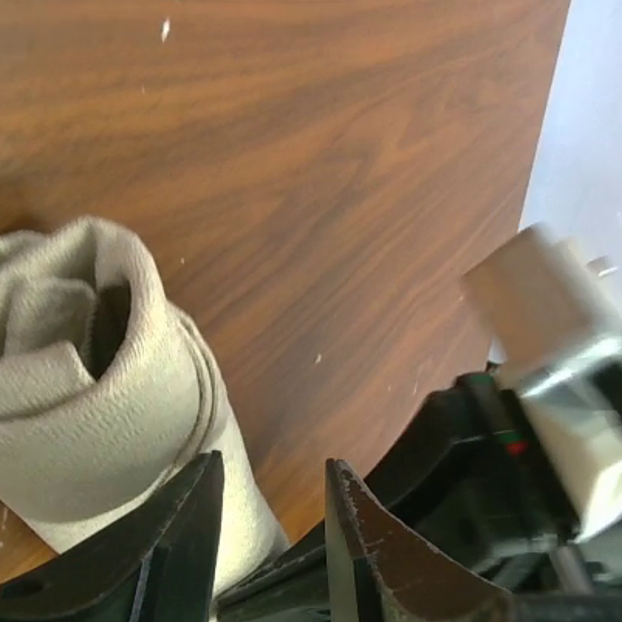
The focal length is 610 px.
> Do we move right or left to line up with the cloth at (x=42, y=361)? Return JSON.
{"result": "left"}
